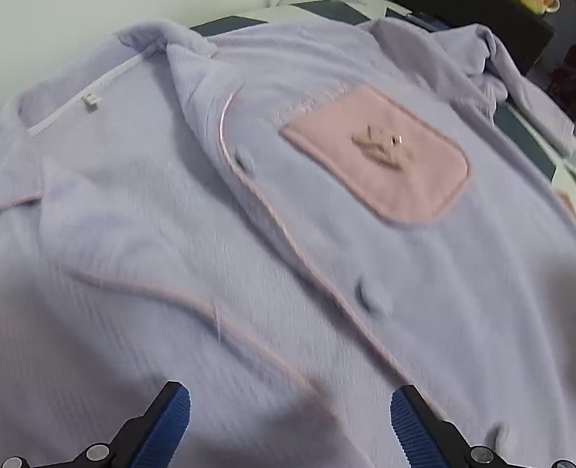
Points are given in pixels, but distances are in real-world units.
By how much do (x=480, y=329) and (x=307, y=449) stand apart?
121 millimetres

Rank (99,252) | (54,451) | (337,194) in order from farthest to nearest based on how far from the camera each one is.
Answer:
1. (337,194)
2. (99,252)
3. (54,451)

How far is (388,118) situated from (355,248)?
0.135m

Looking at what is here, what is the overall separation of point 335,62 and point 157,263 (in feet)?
0.819

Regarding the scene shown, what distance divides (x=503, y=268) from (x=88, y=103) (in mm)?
336

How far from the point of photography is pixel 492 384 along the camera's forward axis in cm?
14.3

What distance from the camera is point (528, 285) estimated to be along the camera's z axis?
18.2 cm

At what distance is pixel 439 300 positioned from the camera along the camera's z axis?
0.165 meters

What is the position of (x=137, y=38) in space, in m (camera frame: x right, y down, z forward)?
(-0.141, -0.198, 0.249)

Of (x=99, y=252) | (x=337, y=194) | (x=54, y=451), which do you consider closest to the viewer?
(x=54, y=451)

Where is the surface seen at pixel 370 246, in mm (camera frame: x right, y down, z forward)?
(46, 6, 177)

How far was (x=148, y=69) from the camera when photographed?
9.65 inches

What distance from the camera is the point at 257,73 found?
25.4cm

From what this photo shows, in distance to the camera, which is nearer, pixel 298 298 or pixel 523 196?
pixel 298 298

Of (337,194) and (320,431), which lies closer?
(320,431)

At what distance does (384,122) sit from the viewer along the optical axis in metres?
0.243

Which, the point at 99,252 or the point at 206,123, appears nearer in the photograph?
the point at 99,252

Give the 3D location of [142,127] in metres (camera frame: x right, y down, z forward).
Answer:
(-0.100, -0.079, 0.203)

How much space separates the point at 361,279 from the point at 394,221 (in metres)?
0.048

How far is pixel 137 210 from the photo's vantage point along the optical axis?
16.3 centimetres

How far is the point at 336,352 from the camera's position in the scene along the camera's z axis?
0.141 metres

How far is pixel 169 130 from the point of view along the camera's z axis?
0.666ft

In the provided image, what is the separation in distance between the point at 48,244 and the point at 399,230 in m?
0.200
